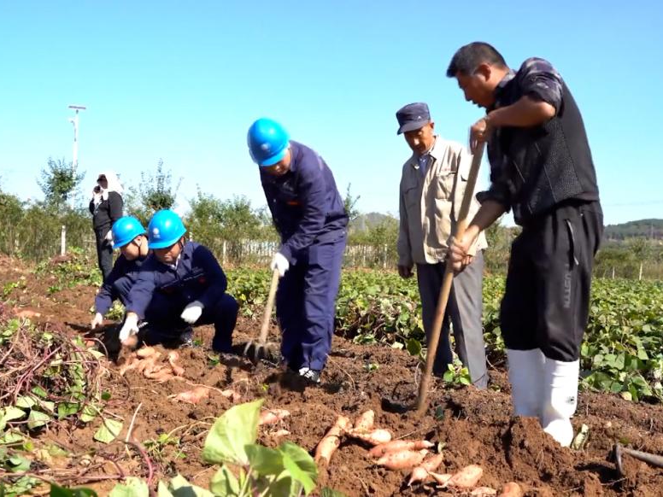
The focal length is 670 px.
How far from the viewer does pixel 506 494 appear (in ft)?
7.24

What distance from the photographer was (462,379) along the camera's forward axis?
156 inches

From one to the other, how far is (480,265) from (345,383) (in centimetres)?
111

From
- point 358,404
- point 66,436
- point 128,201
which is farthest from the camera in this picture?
point 128,201

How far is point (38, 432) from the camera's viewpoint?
2.85 meters

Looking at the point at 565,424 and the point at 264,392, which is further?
the point at 264,392

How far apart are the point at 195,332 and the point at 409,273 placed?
2640 millimetres

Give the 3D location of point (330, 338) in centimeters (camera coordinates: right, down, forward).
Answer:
(-1, 56, 418)

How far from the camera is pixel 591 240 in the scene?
2.58 metres

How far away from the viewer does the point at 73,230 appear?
828 inches

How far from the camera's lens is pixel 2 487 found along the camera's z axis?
1.65 metres

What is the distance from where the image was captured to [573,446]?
2696 millimetres

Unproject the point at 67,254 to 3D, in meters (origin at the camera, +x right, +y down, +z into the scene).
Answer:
(-6.16, 0.13, 16.01)

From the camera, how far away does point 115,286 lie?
206 inches

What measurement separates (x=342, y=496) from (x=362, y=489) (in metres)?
0.76

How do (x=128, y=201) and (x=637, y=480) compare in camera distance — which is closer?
(x=637, y=480)

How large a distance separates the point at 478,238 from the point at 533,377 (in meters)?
1.33

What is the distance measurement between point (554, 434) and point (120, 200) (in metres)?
6.95

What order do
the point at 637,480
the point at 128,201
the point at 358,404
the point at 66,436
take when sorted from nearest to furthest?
the point at 637,480 → the point at 66,436 → the point at 358,404 → the point at 128,201

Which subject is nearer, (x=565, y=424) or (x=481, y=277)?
(x=565, y=424)

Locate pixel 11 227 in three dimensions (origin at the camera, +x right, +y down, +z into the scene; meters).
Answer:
(-9.19, -0.60, 19.81)

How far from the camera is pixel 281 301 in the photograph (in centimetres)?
451

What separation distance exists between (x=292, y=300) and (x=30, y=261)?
54.3 feet
